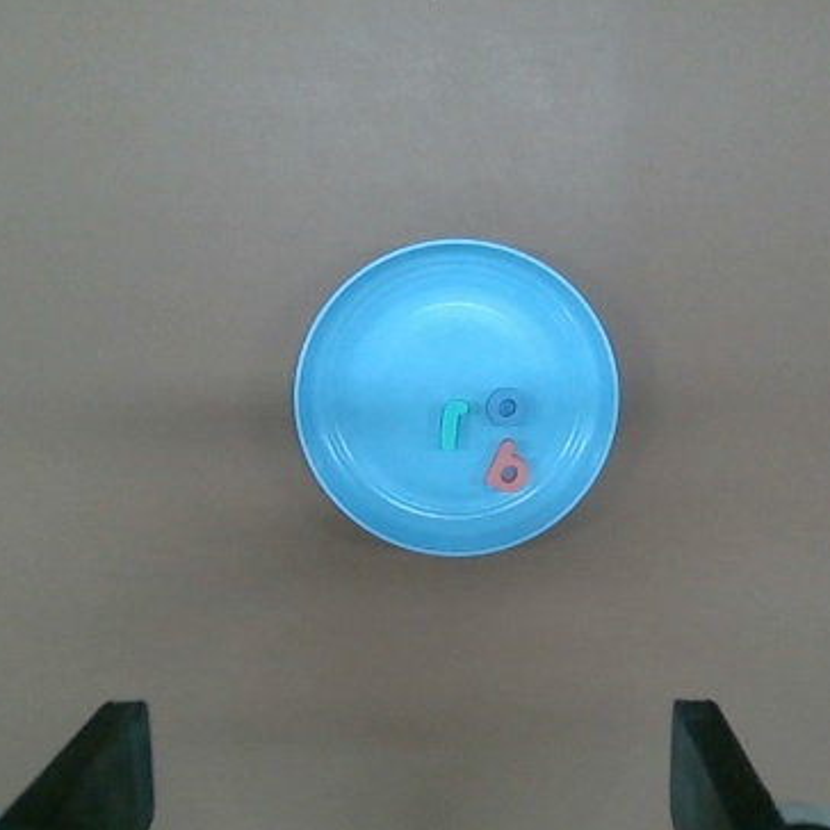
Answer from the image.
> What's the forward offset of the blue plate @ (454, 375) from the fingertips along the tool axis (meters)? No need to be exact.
0.40 m ahead.
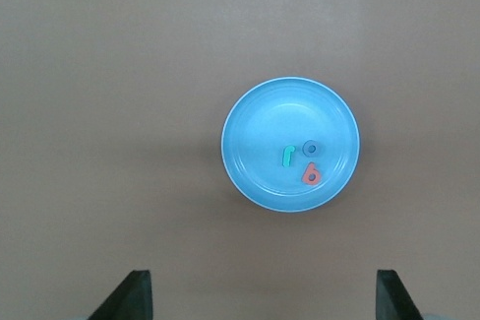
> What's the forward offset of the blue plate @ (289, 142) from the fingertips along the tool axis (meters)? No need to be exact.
0.40 m ahead.
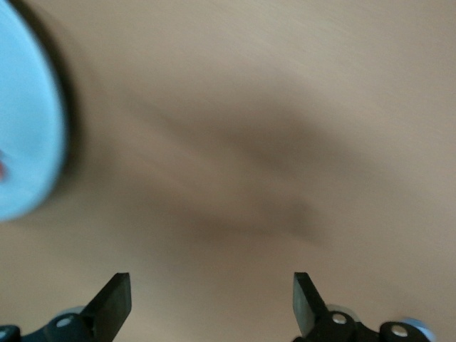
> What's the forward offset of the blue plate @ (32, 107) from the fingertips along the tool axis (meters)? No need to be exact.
0.05 m ahead.
